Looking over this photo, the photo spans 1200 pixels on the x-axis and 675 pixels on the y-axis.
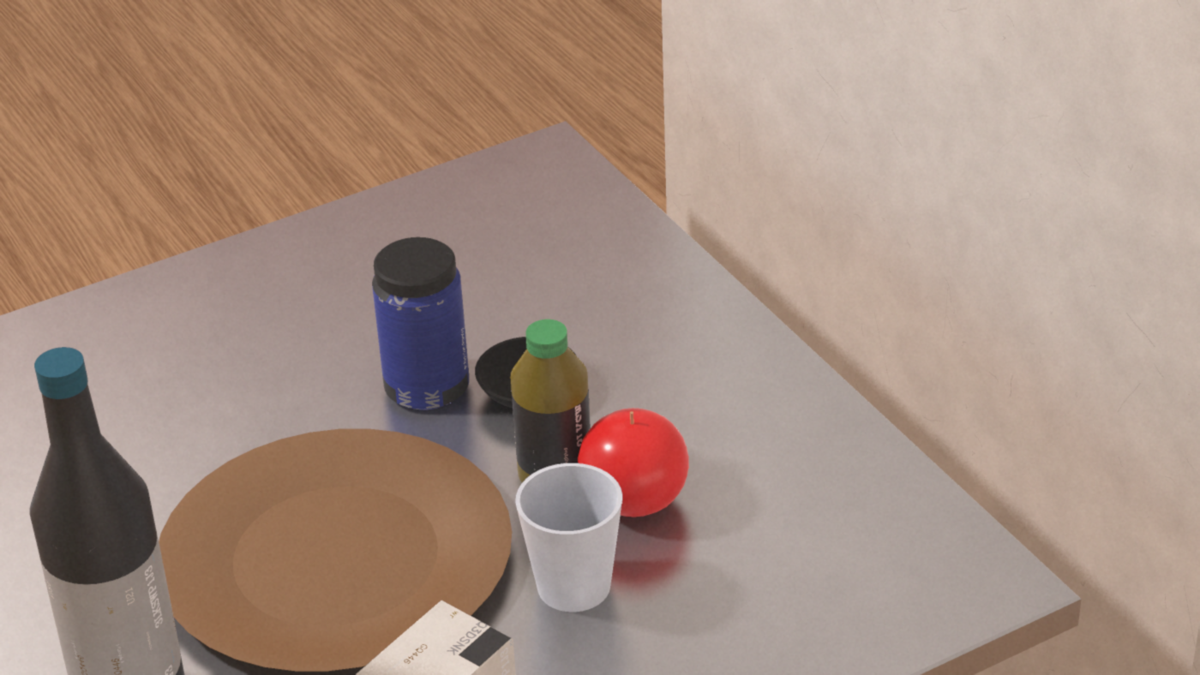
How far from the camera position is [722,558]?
1.80 m

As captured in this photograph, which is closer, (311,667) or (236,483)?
(311,667)

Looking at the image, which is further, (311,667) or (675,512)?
(675,512)

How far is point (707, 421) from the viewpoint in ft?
6.31

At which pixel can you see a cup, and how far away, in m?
(571, 533), 1.701 m

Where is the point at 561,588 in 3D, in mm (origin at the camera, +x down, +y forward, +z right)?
(176, 1743, -27)

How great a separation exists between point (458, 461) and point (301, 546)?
137 millimetres

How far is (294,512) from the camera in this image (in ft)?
6.07

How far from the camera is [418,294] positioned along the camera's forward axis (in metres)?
1.87

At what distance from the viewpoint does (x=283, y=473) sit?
6.153ft

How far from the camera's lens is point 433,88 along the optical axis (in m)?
3.95

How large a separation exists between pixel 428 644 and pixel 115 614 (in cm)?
20.4

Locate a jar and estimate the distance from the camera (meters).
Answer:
[420,323], 1.885 meters

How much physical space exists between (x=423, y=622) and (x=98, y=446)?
0.830 ft

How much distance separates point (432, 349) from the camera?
190.3 centimetres

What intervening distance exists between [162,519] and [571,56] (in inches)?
88.93

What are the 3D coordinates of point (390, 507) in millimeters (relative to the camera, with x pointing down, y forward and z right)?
(127, 1850, -156)

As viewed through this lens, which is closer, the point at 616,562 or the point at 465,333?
the point at 616,562

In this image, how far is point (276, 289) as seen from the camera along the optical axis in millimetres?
2078
